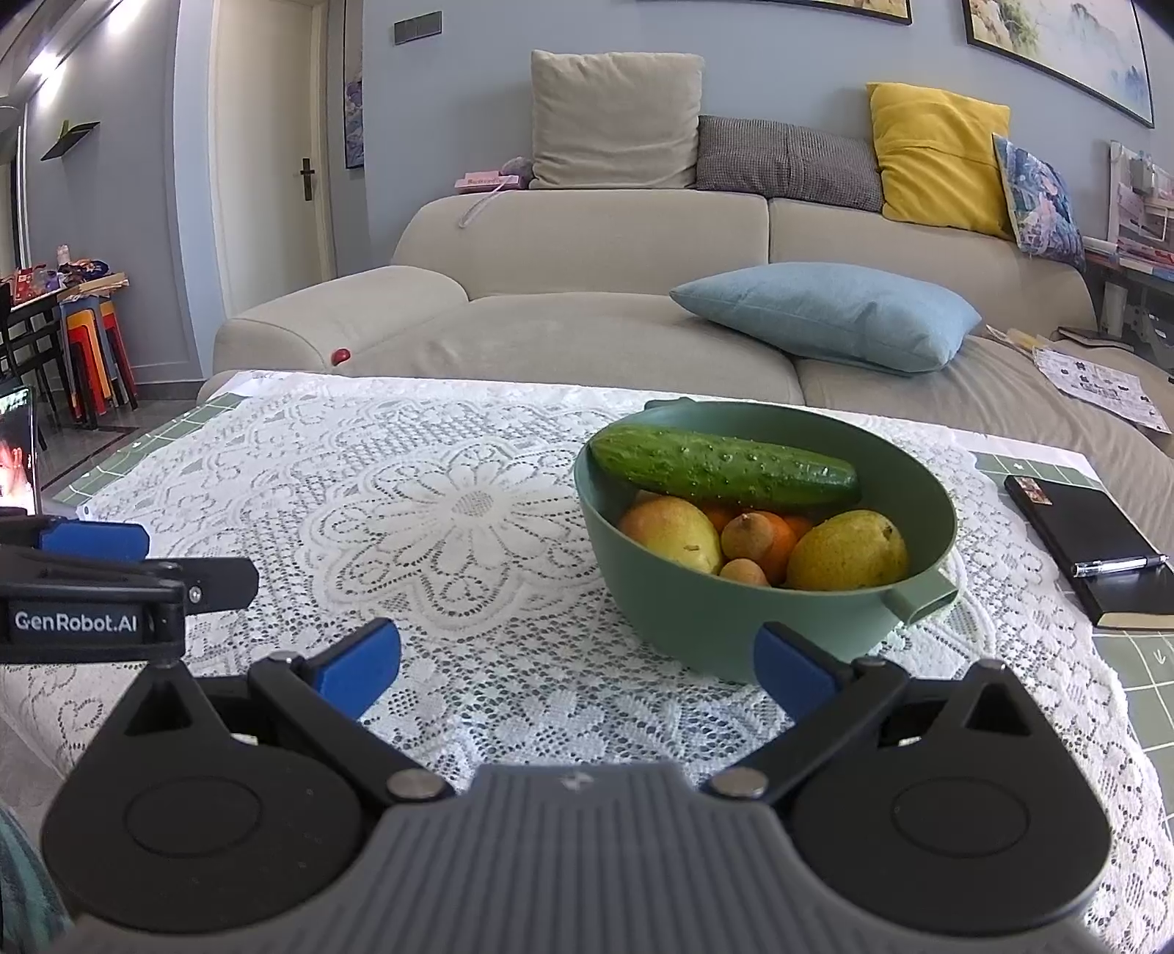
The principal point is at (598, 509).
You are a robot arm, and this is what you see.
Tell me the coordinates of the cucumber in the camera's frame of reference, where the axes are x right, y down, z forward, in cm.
(7.5, -1.2, 28.2)
